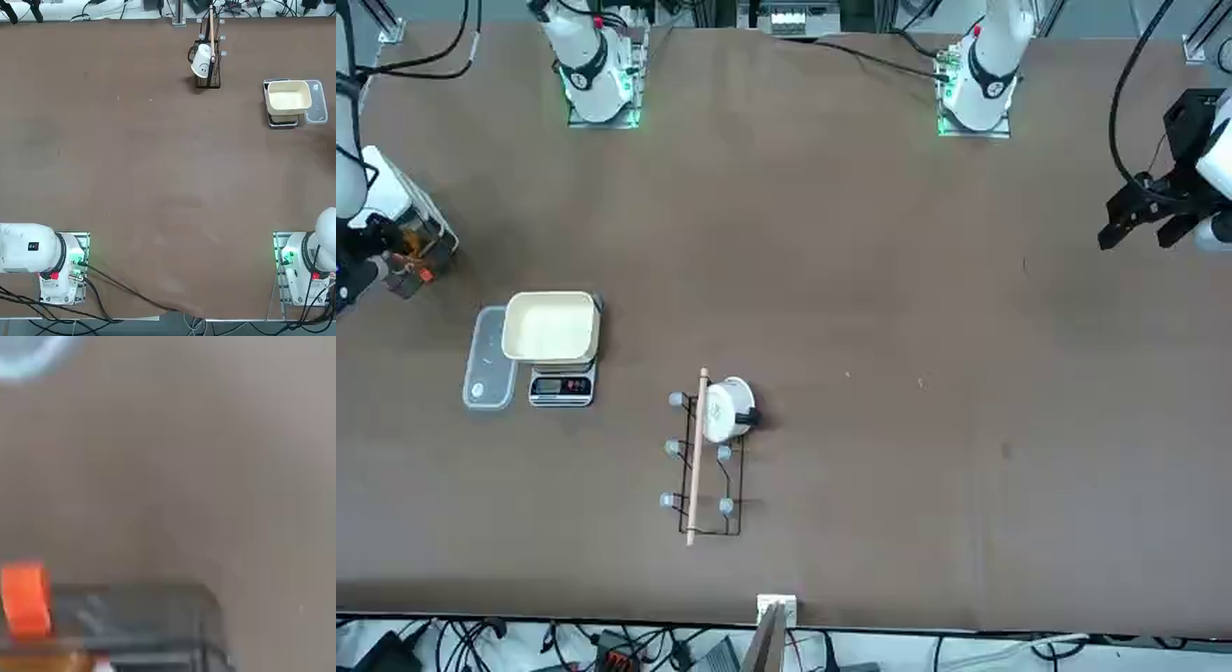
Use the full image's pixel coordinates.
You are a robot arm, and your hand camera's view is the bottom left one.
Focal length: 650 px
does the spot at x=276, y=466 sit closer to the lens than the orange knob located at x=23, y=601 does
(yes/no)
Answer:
No
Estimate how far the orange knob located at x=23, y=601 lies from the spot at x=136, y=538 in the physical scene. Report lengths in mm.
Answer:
Around 135 mm
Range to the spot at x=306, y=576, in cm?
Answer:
Around 34.3 cm
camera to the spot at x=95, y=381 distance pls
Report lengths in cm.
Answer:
Around 30.4 cm
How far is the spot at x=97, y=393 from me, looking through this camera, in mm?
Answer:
Around 306 mm
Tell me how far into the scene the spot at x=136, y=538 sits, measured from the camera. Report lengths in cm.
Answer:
Around 33.5 cm
